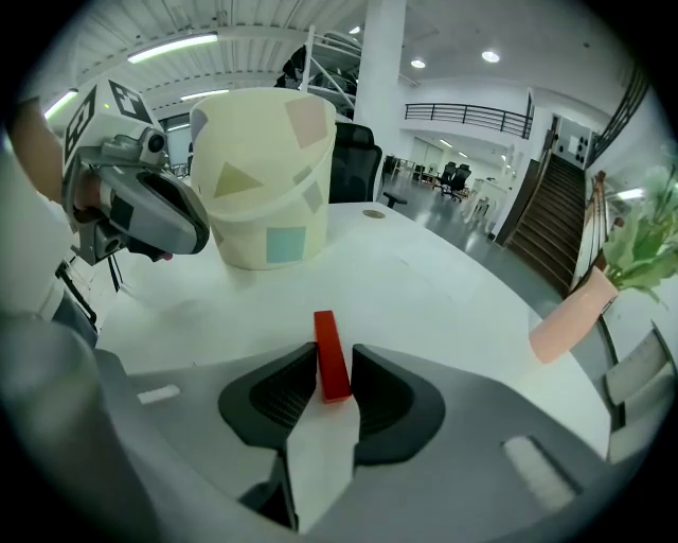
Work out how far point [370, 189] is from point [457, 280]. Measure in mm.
1151 mm

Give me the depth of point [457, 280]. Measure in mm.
209 mm

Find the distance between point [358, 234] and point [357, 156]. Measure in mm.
1109 mm

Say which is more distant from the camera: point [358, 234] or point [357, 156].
point [357, 156]

